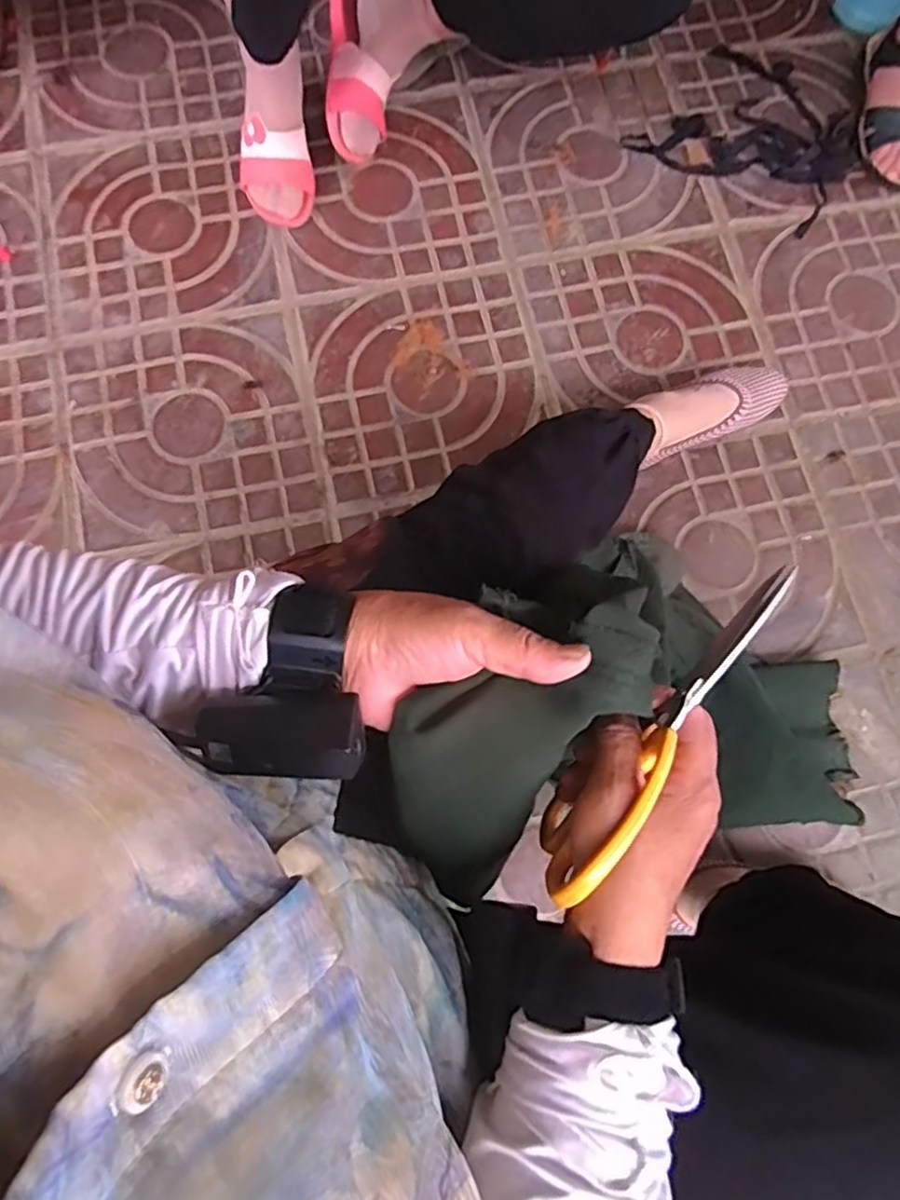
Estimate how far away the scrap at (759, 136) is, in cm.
99.9
